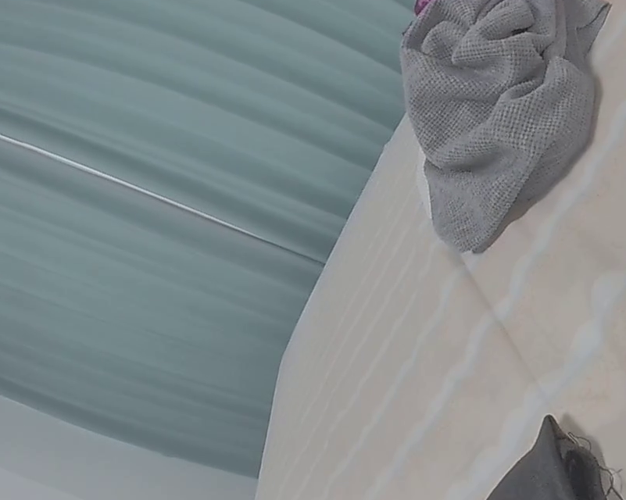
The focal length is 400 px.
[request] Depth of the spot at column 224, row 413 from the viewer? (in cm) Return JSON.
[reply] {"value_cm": 222.0}
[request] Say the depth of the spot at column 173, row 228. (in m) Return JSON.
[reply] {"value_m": 1.740}
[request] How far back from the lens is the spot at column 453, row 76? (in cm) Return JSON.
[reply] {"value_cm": 26.5}
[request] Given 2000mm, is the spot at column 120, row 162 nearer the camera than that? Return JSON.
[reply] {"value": true}
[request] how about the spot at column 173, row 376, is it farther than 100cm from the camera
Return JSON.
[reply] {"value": true}
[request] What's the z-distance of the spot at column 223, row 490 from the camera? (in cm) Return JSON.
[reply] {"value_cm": 243.1}
